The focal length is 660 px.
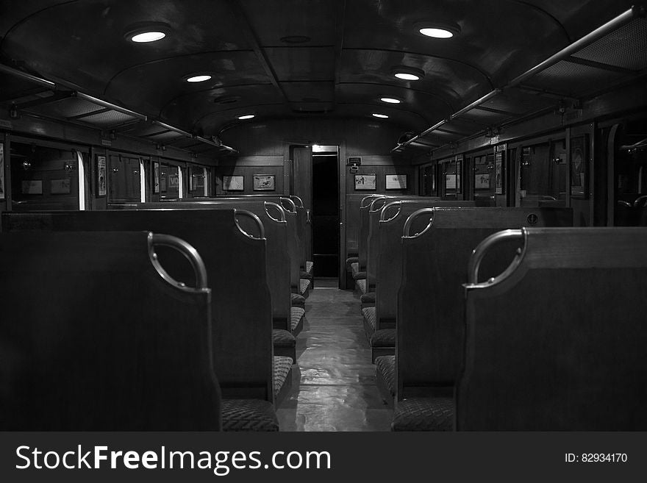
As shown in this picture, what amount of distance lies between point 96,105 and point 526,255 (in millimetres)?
4914

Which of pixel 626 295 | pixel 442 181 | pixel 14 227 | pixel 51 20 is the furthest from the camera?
pixel 442 181

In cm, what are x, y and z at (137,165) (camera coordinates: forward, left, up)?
(841, 238, 97)

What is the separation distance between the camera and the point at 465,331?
6.03 ft

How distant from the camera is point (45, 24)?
481cm

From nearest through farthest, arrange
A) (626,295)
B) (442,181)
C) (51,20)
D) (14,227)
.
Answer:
(626,295) → (14,227) → (51,20) → (442,181)

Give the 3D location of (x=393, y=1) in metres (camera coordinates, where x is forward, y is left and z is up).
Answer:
(4.89, -0.52, 1.79)

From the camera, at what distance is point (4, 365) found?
1.99 meters

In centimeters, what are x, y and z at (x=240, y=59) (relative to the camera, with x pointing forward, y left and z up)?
(711, 90, 196)

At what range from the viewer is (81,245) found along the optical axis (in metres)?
1.92

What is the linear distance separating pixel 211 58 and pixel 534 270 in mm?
5711

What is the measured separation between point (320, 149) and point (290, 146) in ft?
2.14

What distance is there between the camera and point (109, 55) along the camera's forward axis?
5.97m

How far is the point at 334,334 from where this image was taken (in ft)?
23.4

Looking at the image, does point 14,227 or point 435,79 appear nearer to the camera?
point 14,227

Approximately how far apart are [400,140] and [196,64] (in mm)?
6055

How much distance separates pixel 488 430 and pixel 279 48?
5.37m

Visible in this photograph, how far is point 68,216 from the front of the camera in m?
3.28

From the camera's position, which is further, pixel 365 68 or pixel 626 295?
pixel 365 68

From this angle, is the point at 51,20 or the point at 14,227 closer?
the point at 14,227

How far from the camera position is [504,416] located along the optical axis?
191cm

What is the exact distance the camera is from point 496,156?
7.36 meters

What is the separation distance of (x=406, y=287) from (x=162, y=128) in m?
5.66
